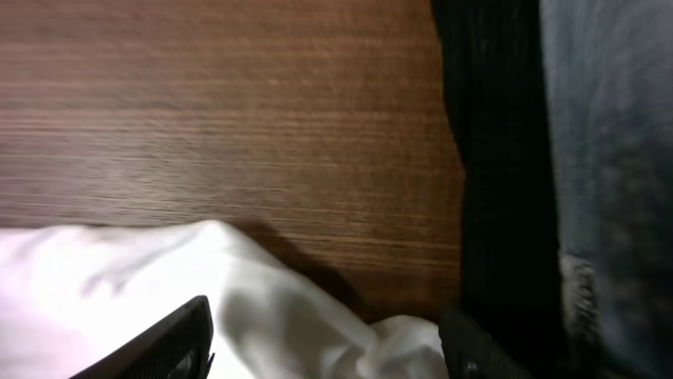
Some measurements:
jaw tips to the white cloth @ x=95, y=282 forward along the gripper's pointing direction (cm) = 2.9
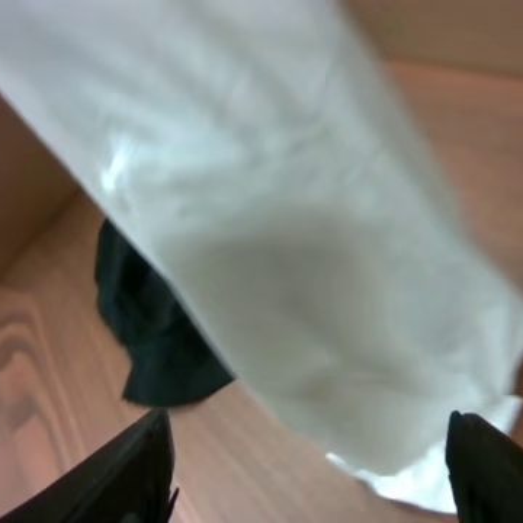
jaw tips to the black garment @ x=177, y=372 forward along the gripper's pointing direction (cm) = 29.8
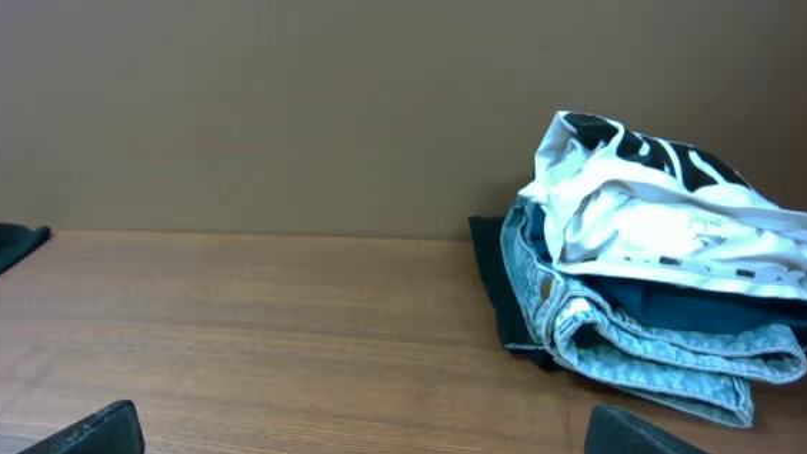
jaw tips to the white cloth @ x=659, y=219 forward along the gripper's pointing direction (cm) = 25.6
